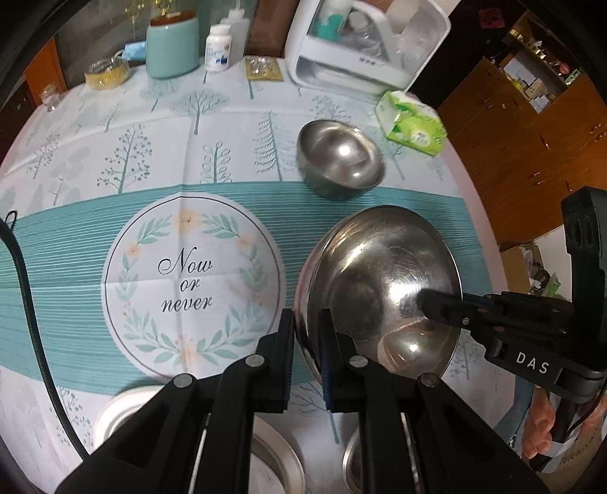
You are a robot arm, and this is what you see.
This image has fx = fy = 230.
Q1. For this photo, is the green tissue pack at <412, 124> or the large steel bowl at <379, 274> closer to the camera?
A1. The large steel bowl.

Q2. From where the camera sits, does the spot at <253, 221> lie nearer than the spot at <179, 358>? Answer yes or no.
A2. No.

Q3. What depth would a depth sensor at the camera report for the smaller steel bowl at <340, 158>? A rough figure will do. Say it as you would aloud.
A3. Twenty-seven centimetres.

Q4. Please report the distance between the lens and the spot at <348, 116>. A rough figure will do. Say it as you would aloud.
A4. Thirty-six centimetres.

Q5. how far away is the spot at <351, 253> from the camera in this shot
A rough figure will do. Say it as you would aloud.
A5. Fifteen centimetres.

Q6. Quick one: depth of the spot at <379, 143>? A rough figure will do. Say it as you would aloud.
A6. Thirty-six centimetres.

